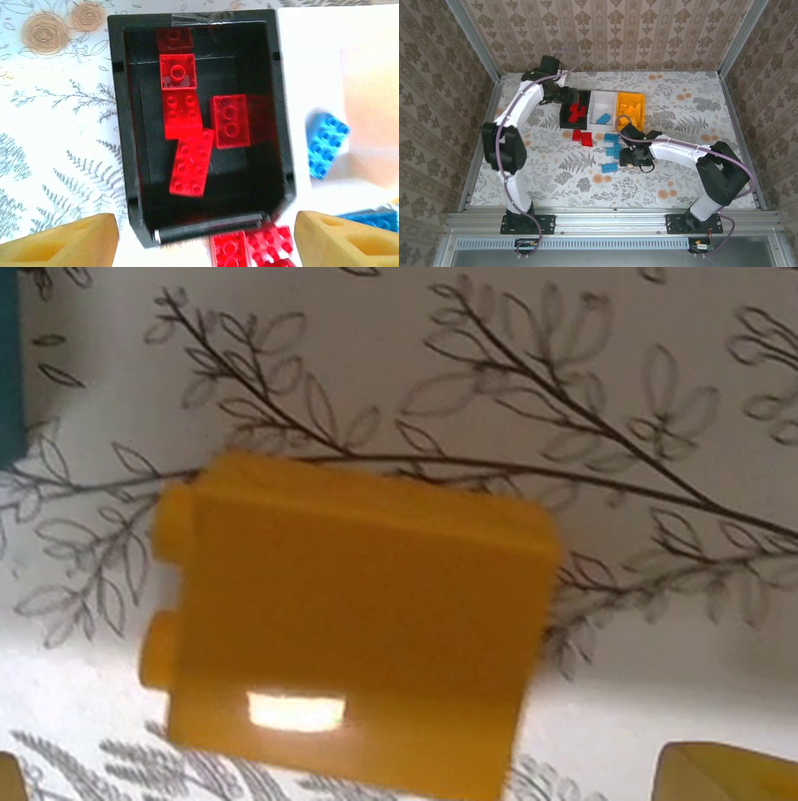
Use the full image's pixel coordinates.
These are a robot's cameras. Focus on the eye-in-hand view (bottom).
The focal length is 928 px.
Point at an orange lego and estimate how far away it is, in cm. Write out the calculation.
Location: (347, 628)
Edges: (179, 588), (536, 663)
Span in the image = √((536 − 179)² + (663 − 588)²) = 365 px
Physical span ≈ 3.8 cm
Depth = focal length × physical span ÷ span in the image = 928 × 3.8 ÷ 365 = 9.7 cm
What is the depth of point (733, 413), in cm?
10.3
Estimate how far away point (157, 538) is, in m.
0.10
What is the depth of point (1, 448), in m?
0.11
